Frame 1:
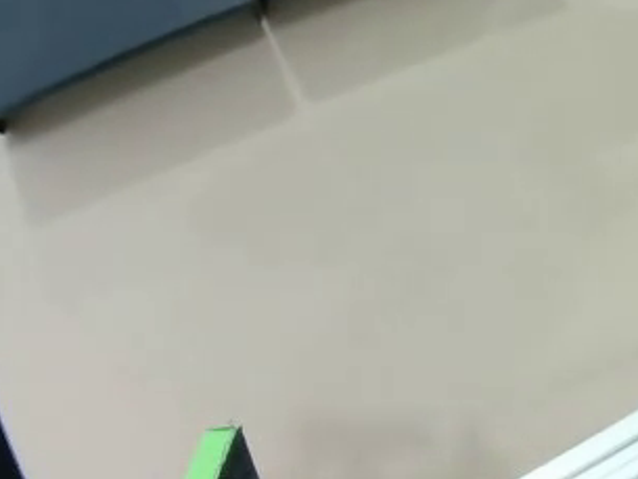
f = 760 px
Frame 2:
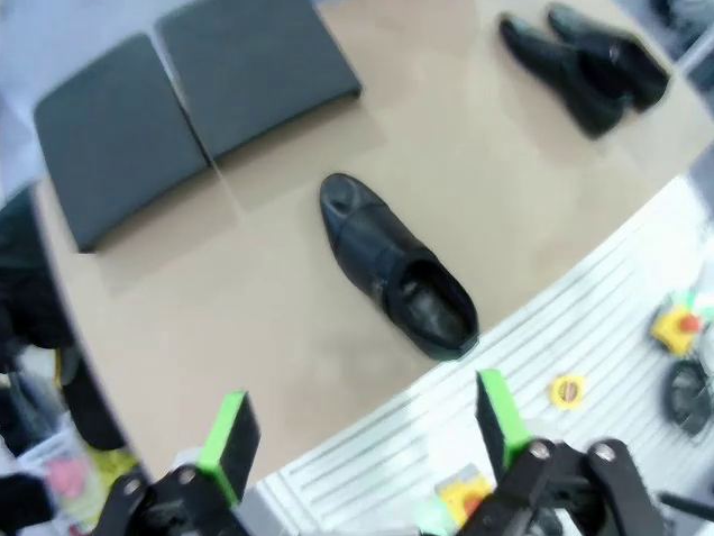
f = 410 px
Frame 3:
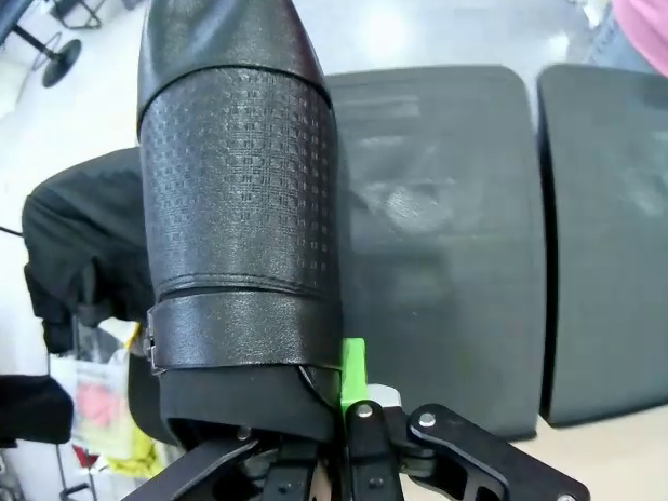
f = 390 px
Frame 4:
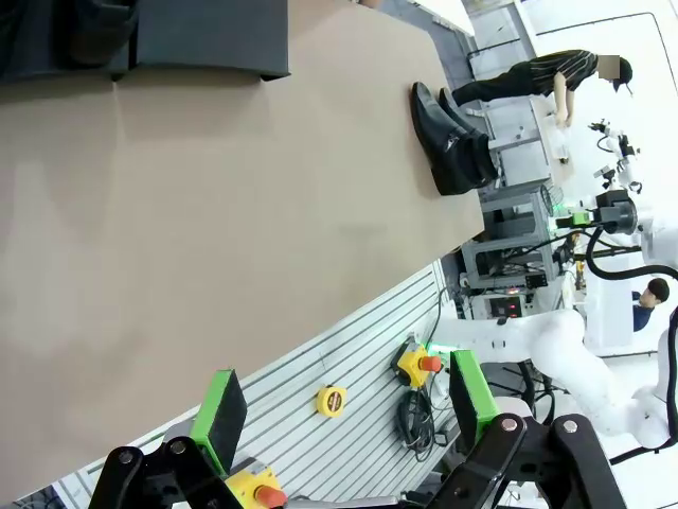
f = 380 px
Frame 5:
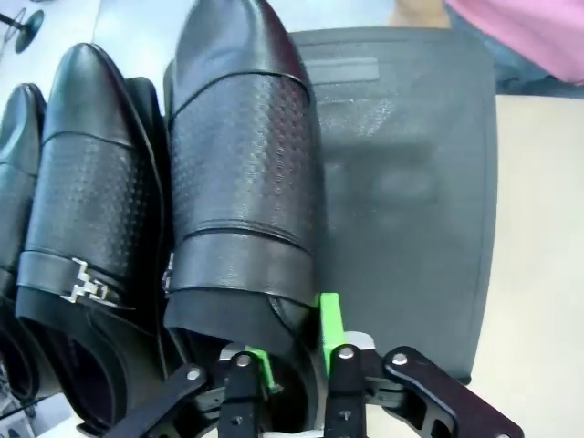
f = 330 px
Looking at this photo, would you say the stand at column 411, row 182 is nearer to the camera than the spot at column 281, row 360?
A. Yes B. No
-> B
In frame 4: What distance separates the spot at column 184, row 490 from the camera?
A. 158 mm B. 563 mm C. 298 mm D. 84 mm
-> D
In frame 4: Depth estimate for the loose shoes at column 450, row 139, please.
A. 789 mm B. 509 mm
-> A
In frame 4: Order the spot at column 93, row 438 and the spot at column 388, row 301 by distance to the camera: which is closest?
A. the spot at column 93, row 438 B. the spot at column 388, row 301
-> A
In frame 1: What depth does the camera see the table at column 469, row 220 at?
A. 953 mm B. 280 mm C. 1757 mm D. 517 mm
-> D
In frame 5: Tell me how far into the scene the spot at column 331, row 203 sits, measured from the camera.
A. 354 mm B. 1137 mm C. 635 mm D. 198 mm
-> D
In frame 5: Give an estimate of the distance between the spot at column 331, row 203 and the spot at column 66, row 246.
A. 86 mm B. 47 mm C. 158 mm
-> C
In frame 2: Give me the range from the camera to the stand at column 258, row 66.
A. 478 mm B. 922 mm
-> A
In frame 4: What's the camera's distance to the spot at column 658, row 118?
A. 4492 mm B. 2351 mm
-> B
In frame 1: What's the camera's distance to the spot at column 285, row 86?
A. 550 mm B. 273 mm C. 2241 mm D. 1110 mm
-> A
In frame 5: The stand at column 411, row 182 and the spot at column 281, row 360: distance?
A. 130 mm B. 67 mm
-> A
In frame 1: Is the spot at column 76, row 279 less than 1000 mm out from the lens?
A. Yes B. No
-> A
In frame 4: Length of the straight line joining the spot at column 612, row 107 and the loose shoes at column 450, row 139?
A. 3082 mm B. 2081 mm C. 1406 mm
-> A
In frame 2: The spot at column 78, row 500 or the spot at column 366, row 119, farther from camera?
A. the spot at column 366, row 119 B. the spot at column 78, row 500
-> B
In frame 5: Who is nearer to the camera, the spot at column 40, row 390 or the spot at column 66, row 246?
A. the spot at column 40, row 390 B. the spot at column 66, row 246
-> B
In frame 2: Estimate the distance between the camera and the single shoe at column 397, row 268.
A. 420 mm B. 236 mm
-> A
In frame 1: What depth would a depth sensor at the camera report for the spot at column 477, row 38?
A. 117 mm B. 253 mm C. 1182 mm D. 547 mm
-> D
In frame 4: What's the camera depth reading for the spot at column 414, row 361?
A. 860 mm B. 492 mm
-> A
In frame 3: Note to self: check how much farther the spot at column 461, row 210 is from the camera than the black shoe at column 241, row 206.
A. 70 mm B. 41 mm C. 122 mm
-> C
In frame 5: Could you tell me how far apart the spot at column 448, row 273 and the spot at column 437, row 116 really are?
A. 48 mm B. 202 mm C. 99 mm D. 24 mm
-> C
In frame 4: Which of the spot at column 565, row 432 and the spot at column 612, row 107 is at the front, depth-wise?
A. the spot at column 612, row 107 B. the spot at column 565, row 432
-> B
